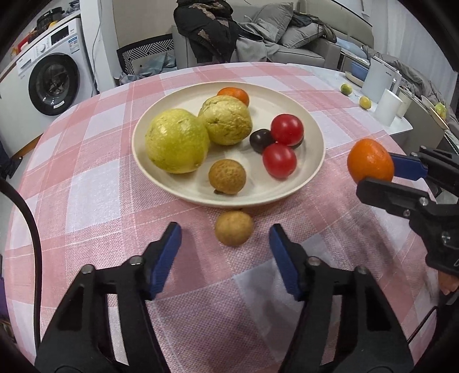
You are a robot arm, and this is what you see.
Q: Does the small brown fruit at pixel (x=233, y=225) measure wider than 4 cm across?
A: No.
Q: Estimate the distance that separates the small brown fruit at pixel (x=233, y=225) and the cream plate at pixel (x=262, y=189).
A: 5.1 cm.
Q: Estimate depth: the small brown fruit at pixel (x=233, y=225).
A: 10.5 cm.
